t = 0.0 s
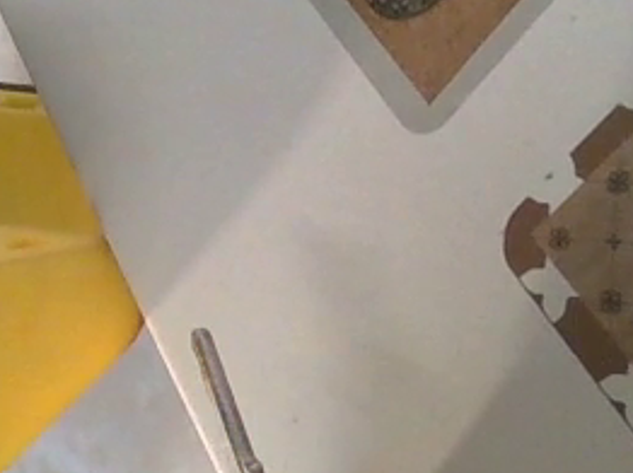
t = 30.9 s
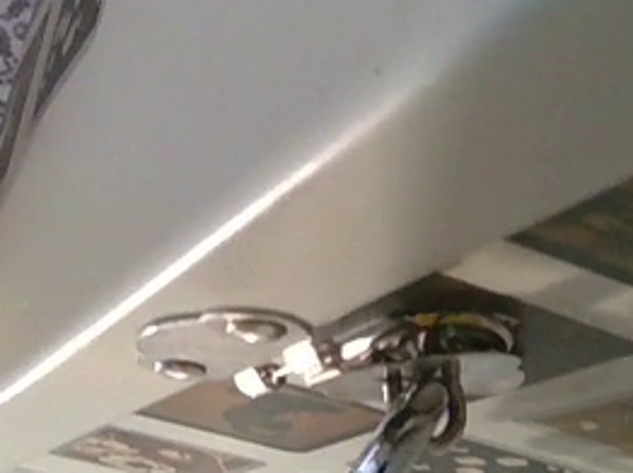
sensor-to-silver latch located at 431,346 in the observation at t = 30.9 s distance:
3.2 in.
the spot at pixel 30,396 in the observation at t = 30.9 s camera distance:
4.5 in.
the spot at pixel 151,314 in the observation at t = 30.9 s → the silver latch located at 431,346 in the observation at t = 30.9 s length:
1.0 in.
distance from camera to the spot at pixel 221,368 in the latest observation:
3.8 in.
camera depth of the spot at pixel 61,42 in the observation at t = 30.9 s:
6.0 in.
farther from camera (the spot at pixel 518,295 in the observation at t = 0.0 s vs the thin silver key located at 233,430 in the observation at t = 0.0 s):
The thin silver key located at 233,430 in the observation at t = 0.0 s.
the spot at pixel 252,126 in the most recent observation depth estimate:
2.7 in.
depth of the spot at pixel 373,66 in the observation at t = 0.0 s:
3.9 in.
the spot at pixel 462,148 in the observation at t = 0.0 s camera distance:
3.6 in.
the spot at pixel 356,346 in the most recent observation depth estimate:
3.4 in.
